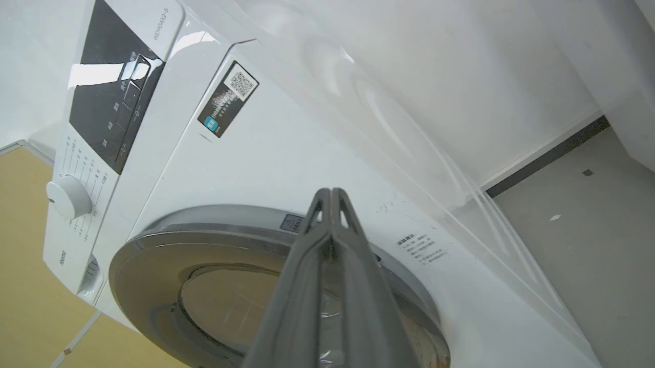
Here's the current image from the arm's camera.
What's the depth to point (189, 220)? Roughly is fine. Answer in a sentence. In this image, the depth of point (189, 220) is roughly 28 cm.
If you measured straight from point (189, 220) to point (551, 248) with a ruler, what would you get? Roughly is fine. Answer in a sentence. Measured point to point, point (189, 220) and point (551, 248) are 76 cm apart.
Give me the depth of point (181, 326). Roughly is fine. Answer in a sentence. From the look of it, point (181, 326) is 44 cm from the camera.
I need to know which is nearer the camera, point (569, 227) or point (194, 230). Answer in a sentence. Comparing point (569, 227) with point (194, 230), the nearer to the camera is point (194, 230).
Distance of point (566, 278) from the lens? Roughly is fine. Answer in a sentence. The camera sees point (566, 278) at a depth of 52 cm.
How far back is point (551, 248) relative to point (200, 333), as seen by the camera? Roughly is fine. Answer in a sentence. Along the depth axis, point (551, 248) lies beyond point (200, 333) by 12 cm.
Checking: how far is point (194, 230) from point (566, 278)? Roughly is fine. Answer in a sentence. From point (194, 230) to point (566, 278) it is 72 cm.
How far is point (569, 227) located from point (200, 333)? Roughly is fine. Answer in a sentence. Measured in 3D, the distance from point (569, 227) to point (200, 333) is 83 cm.
